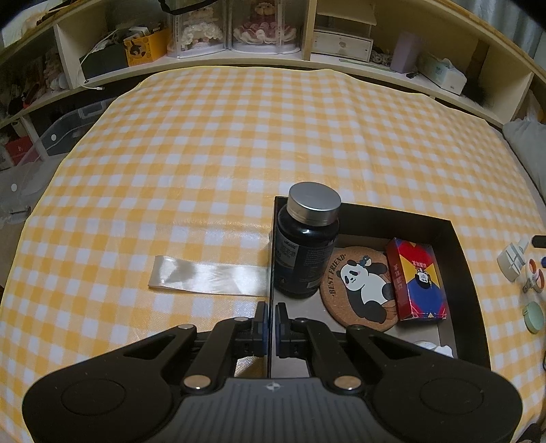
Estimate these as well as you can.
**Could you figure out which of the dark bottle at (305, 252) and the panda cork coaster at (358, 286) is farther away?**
panda cork coaster

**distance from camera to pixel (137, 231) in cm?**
26

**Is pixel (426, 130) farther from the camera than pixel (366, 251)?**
yes

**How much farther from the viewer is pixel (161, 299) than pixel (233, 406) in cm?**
18

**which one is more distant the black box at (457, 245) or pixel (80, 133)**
pixel (80, 133)

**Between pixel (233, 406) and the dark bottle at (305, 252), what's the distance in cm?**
16

